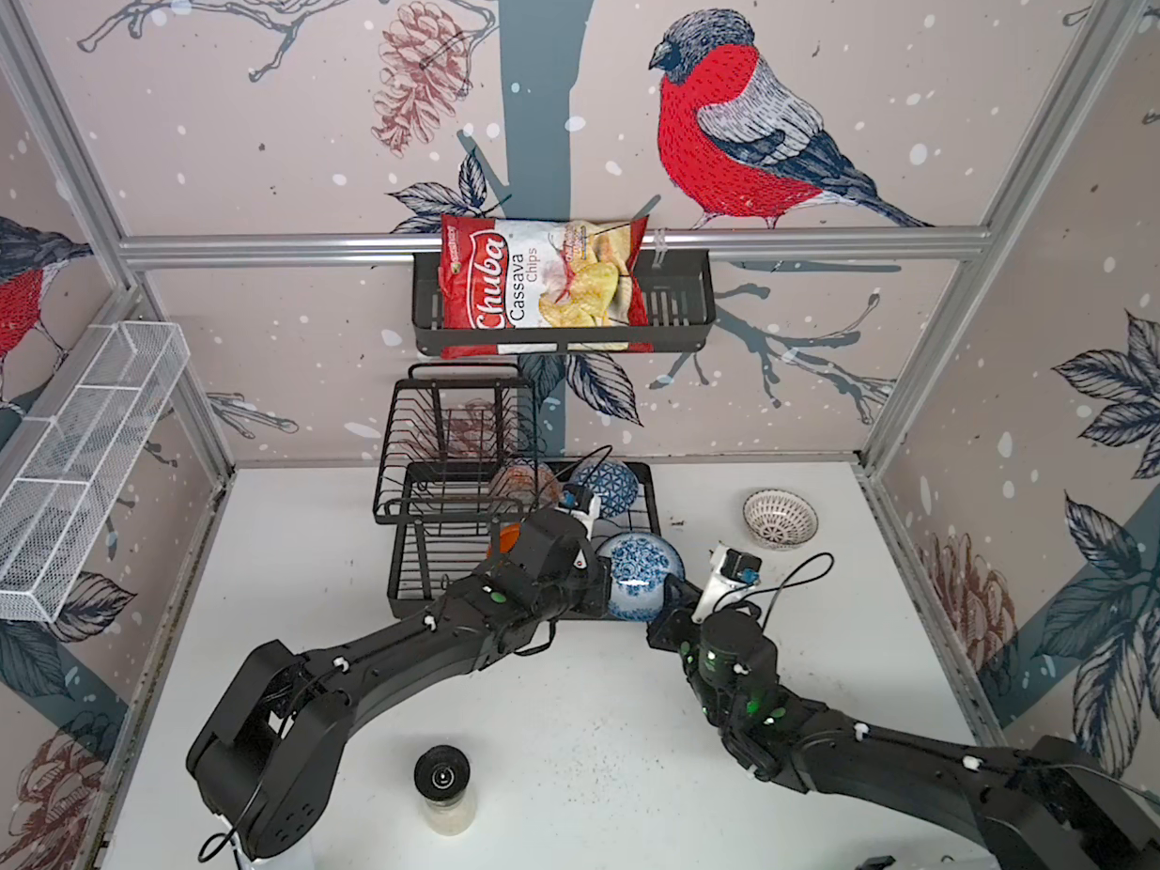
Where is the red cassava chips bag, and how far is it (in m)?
(581, 303), 0.906 m
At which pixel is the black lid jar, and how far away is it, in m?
(441, 772), 0.761 m
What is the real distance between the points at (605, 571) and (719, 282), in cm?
53.5
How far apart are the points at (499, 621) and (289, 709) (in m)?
0.196
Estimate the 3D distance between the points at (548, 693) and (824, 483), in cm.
66.7
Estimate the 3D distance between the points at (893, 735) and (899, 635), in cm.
51.5
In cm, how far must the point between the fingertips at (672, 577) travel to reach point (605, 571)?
13.4
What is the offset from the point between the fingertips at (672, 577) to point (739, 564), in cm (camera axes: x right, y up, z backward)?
4.1, 2.5, 13.4
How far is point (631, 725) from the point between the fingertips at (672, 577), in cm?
21.7
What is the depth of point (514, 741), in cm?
90.8
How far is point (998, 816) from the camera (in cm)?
44.1
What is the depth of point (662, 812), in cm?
84.5
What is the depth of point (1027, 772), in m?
0.478
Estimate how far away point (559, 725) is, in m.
0.918
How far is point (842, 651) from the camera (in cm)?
99.6
